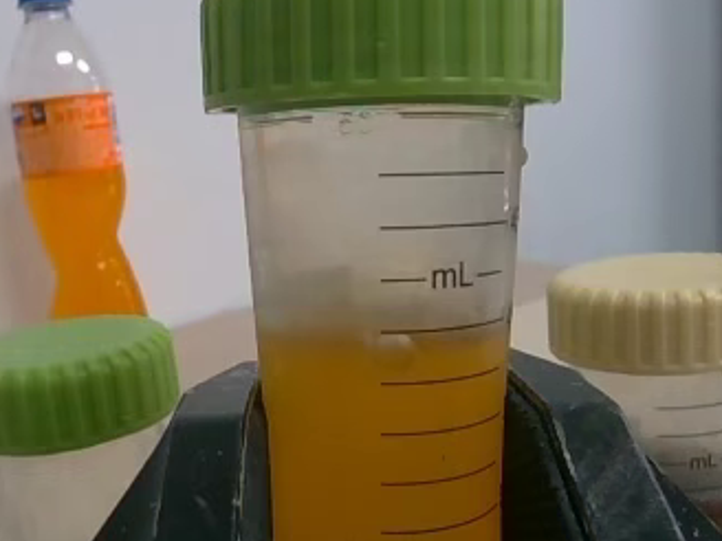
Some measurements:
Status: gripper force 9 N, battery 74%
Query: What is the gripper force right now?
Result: 9 N
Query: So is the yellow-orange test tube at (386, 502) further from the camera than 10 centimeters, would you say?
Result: no
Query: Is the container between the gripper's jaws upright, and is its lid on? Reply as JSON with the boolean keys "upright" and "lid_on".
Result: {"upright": true, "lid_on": true}
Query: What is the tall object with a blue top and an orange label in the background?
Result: A plastic drink bottle
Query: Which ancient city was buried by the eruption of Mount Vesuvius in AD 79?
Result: Pompeii was buried by the eruption of Mount Vesuvius in AD 79.
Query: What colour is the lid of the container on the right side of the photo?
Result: Cream or pale yellow
